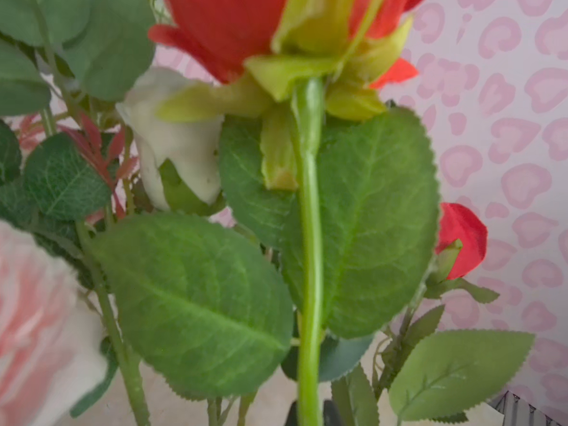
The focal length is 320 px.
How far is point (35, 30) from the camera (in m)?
0.104
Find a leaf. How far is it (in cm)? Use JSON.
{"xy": [462, 363], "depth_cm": 15.9}
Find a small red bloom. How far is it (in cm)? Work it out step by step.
Pixel: (462, 227)
Edge pixels: (457, 278), (466, 207)
Size in pixels = sqrt((466 - 457)**2 + (278 - 207)**2) = 72 px
Actual size ~ 4.7 cm
Depth = focal length * actual size / size in pixels = 320 * 4.7 / 72 = 20.9 cm
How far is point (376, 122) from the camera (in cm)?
6.9
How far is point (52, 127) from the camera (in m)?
0.128
